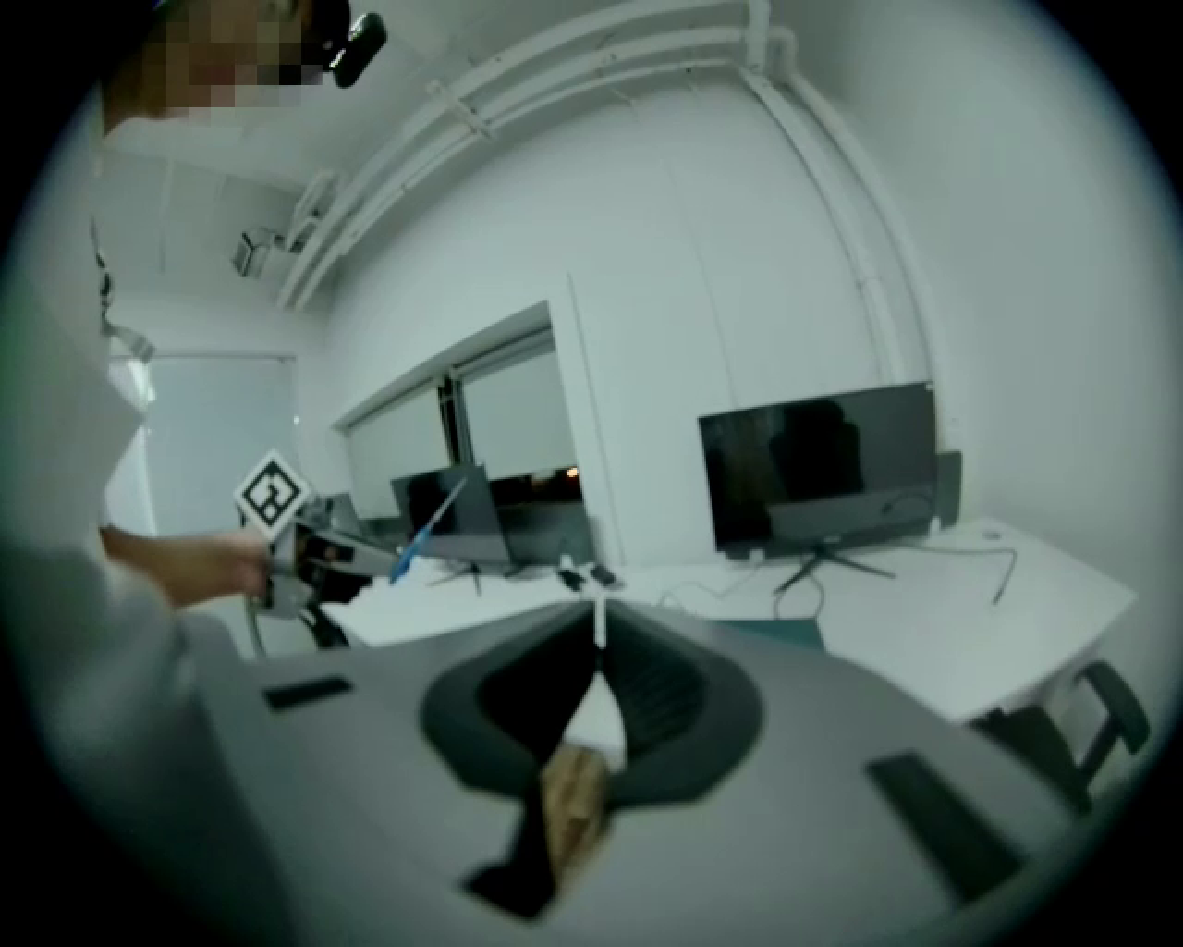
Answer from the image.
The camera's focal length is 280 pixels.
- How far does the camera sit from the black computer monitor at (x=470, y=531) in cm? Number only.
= 92.5
